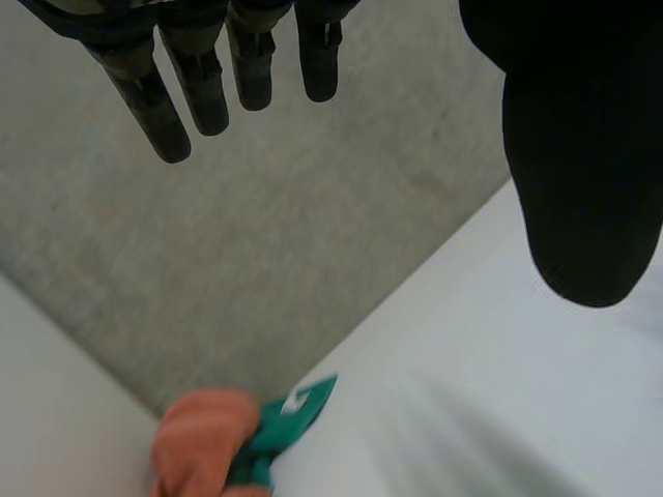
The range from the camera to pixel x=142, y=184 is 0.634 meters.
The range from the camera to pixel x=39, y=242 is 0.615 meters.
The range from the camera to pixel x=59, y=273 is 0.622 meters.
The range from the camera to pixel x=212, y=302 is 0.663 meters.
